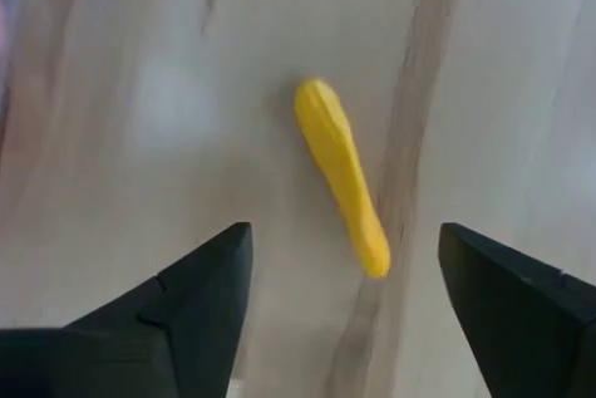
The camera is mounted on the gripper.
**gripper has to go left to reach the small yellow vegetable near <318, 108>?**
yes

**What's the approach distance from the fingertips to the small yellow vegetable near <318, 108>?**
Approximately 2.7cm.

